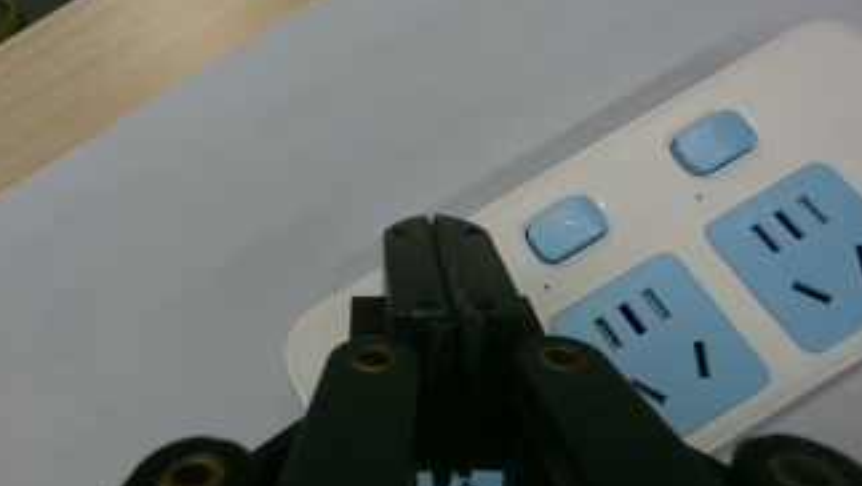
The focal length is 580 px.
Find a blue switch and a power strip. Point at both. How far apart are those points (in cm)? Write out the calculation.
Blue switch: at (716, 140), depth ~ 13.8 cm
Power strip: at (724, 244), depth ~ 13.0 cm
Offset across the image ~ 2.5 cm
Depth offset = 13.8 - 13.0 = 0.8 cm
Straight-line distance = sqrt(offset across the image**2 + depth offset**2) = sqrt(2.5**2 + 0.8**2) = 2.6 cm
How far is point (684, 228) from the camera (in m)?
0.13
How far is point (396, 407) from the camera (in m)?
0.06
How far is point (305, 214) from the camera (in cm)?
18.5
